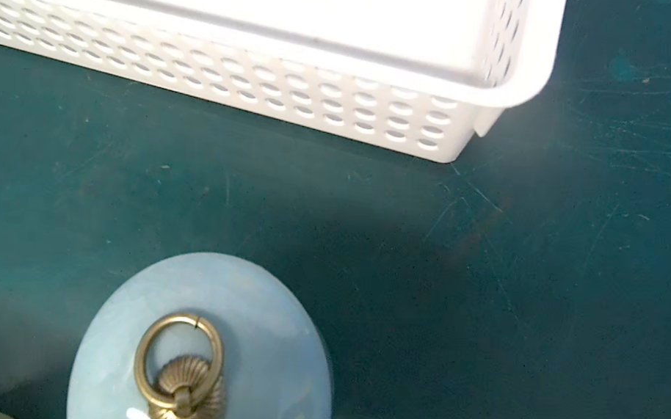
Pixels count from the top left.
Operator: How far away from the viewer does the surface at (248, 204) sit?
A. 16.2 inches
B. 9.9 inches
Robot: B
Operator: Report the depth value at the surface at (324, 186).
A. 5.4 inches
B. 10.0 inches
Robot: B
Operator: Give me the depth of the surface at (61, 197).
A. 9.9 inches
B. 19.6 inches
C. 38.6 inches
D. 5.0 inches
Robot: A
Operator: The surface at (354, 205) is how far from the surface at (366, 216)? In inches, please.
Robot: 0.3 inches.
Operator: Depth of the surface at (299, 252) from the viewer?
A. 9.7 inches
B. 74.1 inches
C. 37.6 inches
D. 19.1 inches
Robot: A
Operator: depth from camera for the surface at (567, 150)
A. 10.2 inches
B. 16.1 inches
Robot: A
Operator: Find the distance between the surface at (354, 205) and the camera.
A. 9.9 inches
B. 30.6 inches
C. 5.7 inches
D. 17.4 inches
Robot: A
